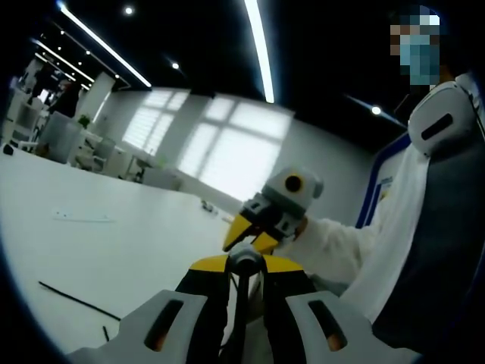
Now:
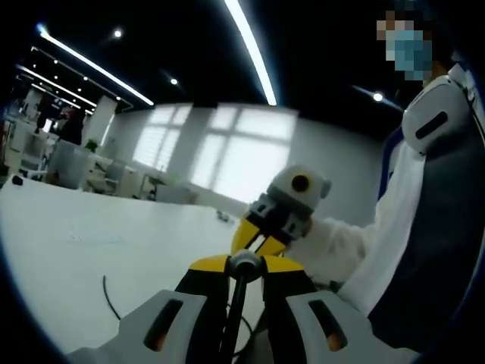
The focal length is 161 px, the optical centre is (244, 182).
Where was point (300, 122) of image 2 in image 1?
[295, 123]
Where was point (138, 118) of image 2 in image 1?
[133, 99]
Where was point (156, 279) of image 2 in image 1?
[141, 265]
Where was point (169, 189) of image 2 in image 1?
[156, 174]
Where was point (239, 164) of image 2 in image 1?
[229, 156]
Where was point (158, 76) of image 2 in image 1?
[159, 59]
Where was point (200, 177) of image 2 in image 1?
[188, 164]
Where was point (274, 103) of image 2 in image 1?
[272, 101]
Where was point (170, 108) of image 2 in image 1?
[167, 92]
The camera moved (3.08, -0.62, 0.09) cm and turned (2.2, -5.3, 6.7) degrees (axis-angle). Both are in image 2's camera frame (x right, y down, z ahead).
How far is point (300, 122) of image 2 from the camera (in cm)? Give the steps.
Same point in image 1: (295, 123)
Lens distortion: too large to triangulate
Estimated depth ~ 237.9 cm
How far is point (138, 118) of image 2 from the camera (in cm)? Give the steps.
Same point in image 1: (133, 99)
Lens distortion: too large to triangulate
Estimated depth ~ 370.8 cm
